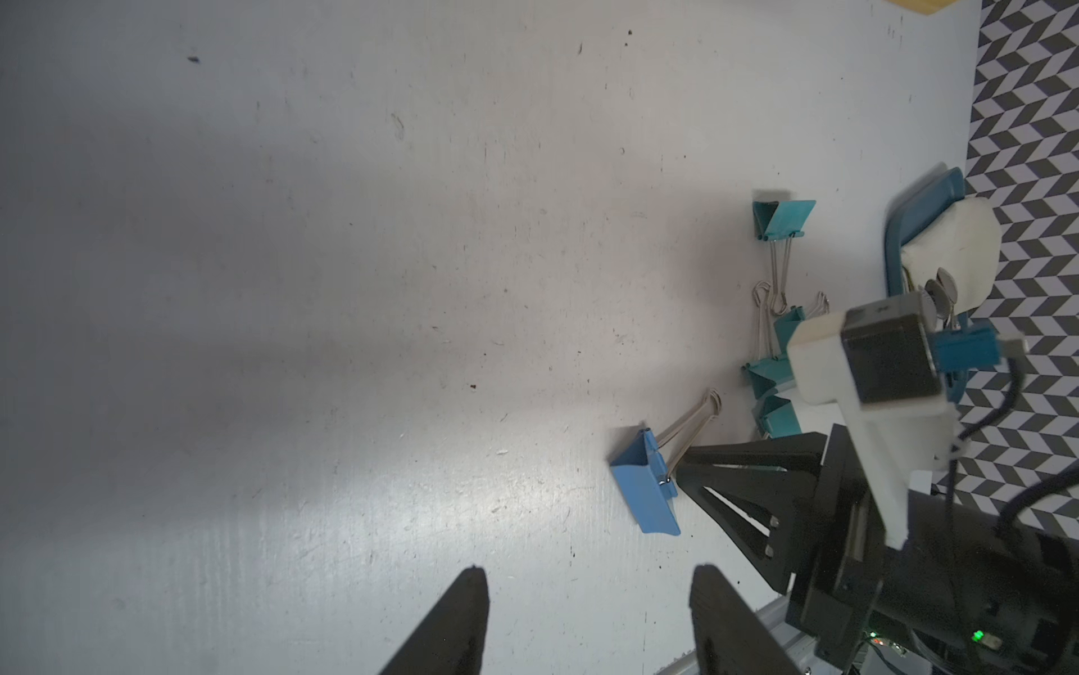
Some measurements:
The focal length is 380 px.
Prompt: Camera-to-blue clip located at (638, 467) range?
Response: About 8.3 inches.

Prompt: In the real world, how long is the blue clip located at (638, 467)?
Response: About 2.2 inches.

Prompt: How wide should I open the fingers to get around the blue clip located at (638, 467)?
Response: About 1.1 inches.

